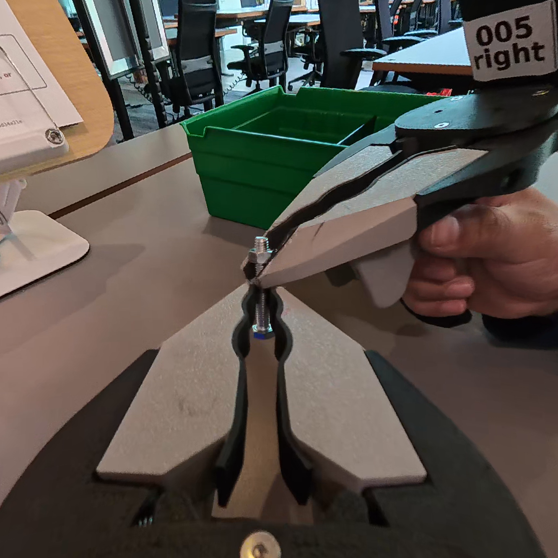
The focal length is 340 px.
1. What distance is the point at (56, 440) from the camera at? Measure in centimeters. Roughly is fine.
6 cm.
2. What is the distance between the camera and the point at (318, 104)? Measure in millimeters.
488 mm.
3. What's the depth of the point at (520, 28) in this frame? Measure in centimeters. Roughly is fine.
16 cm.
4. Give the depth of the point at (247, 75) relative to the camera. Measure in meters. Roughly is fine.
3.69 m.
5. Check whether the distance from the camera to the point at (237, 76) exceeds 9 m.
No.
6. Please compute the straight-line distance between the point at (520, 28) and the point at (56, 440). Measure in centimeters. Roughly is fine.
23 cm.
